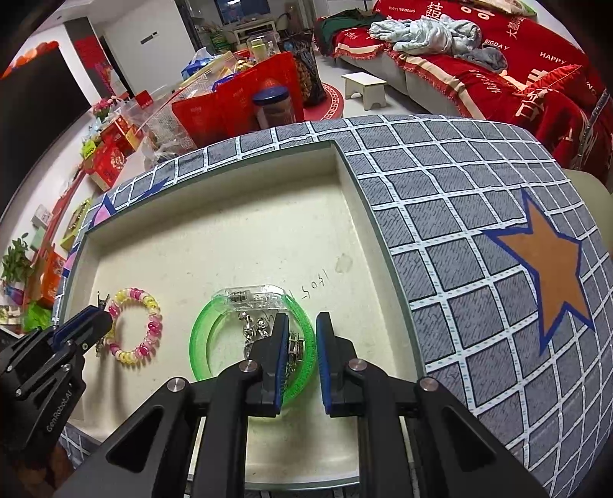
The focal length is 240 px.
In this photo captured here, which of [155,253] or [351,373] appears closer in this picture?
[351,373]

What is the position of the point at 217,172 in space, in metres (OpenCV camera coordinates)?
(-0.067, -0.072, 0.172)

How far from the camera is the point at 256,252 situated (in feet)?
0.54

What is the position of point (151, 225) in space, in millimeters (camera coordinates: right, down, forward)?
(-144, -35, 193)

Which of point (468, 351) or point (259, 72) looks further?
point (259, 72)

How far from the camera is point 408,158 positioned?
18.9 centimetres

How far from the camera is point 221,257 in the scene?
166 millimetres

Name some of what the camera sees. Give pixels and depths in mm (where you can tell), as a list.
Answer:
- silver chain (255, 326)
- green bangle (199, 337)
- grey checked cloth (452, 184): 166 mm

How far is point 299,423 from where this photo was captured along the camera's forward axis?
105mm

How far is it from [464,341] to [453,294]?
3.1cm

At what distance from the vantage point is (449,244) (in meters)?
0.14

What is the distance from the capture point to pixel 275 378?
0.234 ft

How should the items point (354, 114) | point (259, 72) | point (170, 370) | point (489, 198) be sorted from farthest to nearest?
point (354, 114) > point (259, 72) > point (489, 198) > point (170, 370)

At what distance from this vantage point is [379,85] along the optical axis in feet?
3.54

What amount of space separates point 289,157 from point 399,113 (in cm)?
143.3

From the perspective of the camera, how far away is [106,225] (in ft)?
0.61

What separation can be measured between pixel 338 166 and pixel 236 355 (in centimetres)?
14.9

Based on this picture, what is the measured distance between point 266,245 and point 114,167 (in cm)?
224.1
